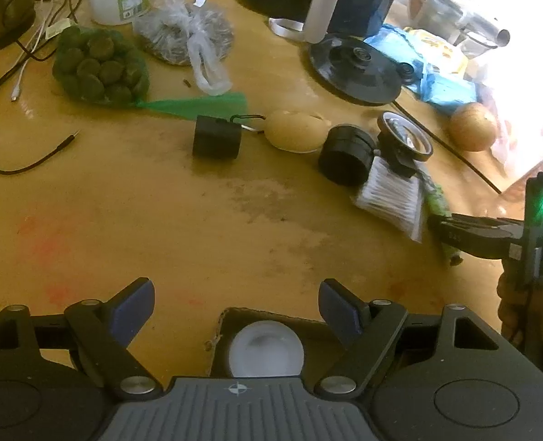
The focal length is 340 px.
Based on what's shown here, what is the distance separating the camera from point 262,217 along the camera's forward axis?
31.0cm

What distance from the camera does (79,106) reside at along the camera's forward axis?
1.022 ft

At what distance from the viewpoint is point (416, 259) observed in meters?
0.330

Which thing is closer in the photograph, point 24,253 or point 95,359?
point 95,359

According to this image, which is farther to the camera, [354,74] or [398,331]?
[354,74]

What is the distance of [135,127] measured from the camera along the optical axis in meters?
0.316

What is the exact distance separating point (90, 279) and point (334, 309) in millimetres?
217

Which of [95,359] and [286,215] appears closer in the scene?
[95,359]

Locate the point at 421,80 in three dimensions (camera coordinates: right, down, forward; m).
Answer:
(0.224, -0.201, 0.438)

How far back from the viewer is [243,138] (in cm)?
33.8

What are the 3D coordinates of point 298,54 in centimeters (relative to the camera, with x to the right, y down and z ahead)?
(4.0, -21.9, 41.6)

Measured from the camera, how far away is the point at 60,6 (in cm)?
37.1

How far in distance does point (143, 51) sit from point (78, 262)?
0.882 feet

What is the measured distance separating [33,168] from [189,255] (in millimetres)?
182

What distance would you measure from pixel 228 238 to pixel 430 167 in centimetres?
26.5

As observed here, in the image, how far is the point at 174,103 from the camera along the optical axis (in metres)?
0.330

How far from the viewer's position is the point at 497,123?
411 millimetres

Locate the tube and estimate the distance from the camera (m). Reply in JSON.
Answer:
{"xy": [435, 199], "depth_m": 0.342}

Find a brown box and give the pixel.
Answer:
(276,317)
